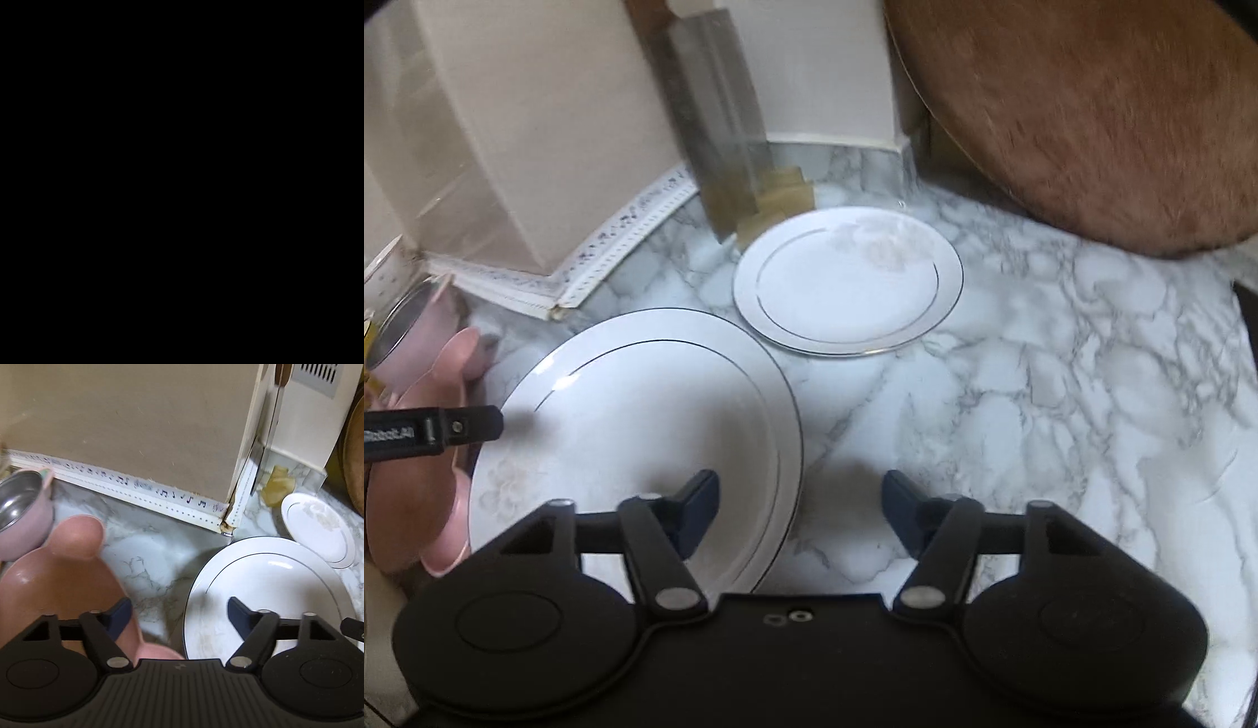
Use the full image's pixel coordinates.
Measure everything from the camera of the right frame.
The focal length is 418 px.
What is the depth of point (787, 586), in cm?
17.2
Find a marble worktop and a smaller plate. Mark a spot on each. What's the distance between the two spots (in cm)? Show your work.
Marble worktop: pixel (1062, 392), depth ≈ 20.7 cm
Smaller plate: pixel (848, 291), depth ≈ 27.5 cm
Gap in the image plane ≈ 13.7 cm
Depth gap = 27.5 − 20.7 = 6.8 cm
Total distance = √(gap in the image plane² + depth gap²) = √(13.7² + 6.8²) = 15.3 cm
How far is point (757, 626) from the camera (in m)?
0.052
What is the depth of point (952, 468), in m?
0.195
